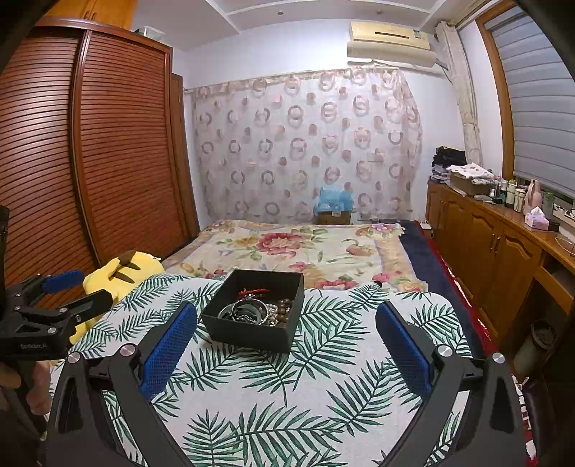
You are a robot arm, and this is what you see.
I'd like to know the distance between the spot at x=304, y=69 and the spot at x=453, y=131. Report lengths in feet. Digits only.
5.2
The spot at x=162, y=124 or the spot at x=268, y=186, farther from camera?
spot at x=268, y=186
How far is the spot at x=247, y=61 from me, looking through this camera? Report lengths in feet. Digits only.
5.5
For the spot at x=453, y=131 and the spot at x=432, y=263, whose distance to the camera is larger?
spot at x=453, y=131
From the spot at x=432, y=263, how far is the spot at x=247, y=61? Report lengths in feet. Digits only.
7.8
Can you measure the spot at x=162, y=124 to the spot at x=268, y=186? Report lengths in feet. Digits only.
4.1
